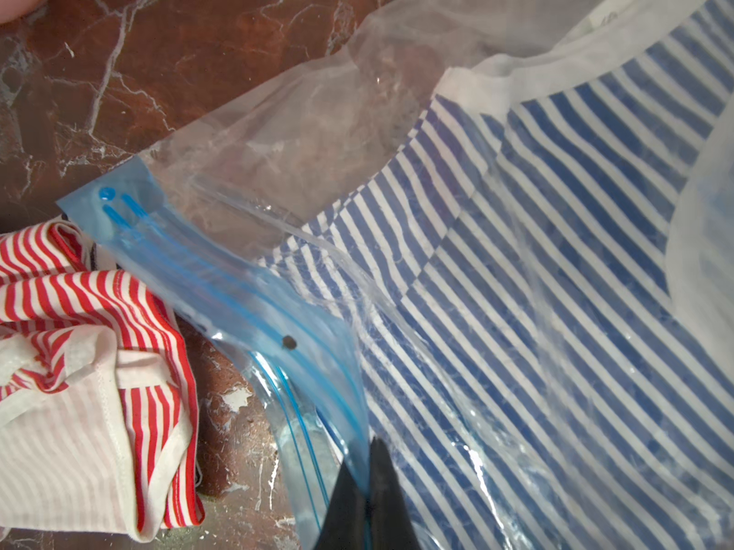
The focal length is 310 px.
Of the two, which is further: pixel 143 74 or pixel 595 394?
pixel 143 74

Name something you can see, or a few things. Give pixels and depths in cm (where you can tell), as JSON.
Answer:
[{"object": "blue-striped garment", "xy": [530, 285], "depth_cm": 14.8}, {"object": "vacuum bag", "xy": [304, 123]}]

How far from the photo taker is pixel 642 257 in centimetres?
13.5

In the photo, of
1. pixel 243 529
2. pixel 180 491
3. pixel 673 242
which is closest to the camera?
pixel 673 242

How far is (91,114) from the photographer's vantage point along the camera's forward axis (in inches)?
8.52

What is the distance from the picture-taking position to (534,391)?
14.8 centimetres

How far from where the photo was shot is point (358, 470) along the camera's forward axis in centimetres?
7.8

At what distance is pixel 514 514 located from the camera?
152 millimetres

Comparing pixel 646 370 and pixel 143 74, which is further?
pixel 143 74

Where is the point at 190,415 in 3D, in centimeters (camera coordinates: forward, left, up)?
(18.5, 10.7, -7.9)

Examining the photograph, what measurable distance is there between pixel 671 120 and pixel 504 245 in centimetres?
8.0

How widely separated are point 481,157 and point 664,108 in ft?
0.244

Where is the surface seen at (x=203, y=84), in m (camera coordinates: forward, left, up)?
(0.196, 0.104, 0.113)

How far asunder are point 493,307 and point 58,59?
334mm

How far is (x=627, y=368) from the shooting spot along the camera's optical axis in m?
0.137

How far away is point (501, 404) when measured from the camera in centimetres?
15.2

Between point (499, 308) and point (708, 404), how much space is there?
0.291 feet

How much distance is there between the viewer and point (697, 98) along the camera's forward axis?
0.129 meters
